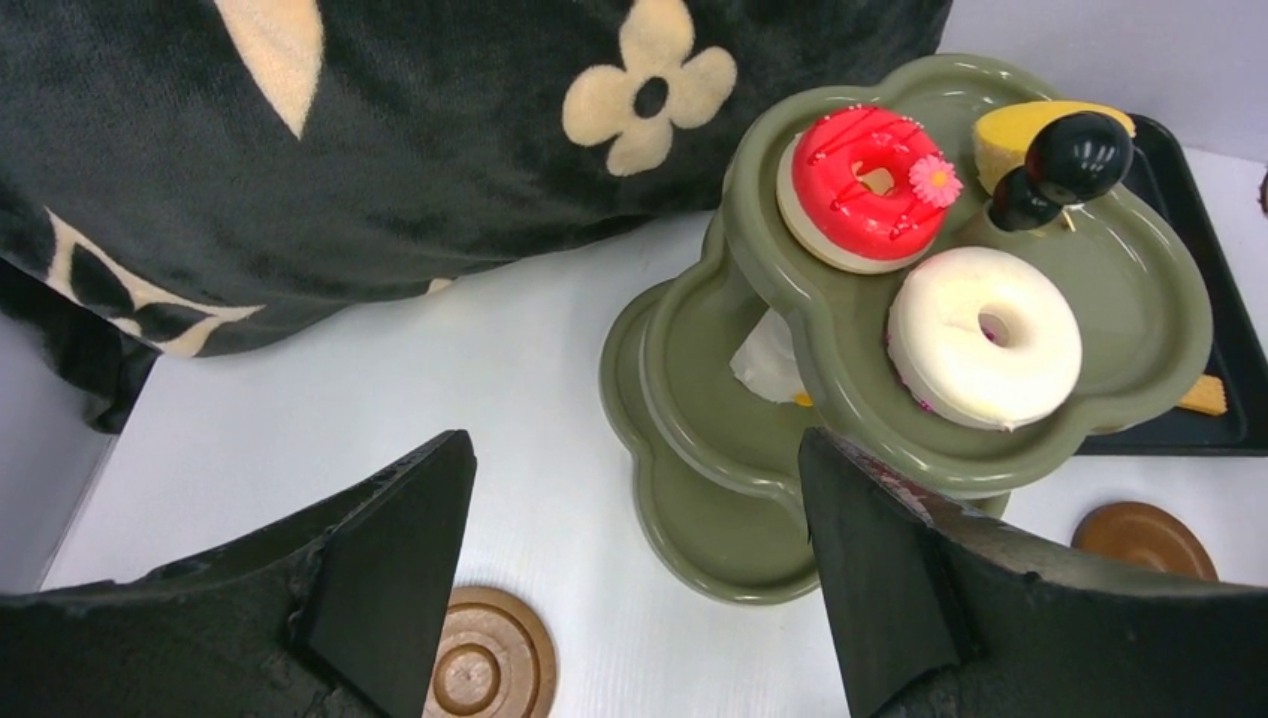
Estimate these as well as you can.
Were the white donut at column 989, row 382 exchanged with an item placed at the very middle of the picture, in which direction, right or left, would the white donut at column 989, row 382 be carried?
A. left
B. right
A

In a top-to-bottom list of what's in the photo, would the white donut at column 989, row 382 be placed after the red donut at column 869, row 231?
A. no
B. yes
B

